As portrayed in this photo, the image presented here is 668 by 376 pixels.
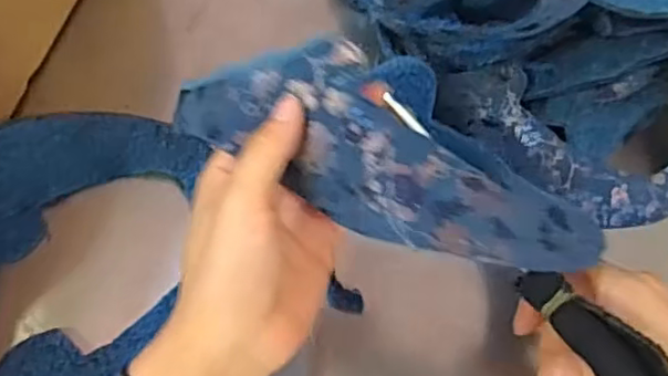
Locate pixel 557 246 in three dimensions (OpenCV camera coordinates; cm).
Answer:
(9.5, 2.5, 29.8)

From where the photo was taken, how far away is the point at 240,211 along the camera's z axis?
0.285 metres

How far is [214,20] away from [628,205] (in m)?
0.320

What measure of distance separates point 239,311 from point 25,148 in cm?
22.2

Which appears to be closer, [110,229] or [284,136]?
[284,136]

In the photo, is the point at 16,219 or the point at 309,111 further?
the point at 16,219

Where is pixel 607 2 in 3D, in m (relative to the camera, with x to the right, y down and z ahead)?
(0.148, -0.100, 0.381)

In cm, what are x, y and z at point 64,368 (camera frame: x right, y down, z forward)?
(-14.2, 9.5, 36.9)

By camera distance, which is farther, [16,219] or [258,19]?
[258,19]

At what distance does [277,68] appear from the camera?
1.052 feet

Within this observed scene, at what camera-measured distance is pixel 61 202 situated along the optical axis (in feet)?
1.430

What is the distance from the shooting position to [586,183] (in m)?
0.420

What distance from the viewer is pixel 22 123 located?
42.4 cm

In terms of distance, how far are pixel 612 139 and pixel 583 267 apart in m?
0.155

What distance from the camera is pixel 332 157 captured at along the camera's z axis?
310mm

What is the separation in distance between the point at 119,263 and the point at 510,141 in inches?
9.91

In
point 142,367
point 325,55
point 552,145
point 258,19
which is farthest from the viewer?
point 258,19

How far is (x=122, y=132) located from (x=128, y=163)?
0.020 m

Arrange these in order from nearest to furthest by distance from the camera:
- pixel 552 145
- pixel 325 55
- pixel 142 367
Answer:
pixel 142 367
pixel 325 55
pixel 552 145

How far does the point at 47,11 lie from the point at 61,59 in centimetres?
3.5

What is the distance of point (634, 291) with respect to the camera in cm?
30.1

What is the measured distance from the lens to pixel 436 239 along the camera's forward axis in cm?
28.1

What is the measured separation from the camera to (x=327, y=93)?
313 mm
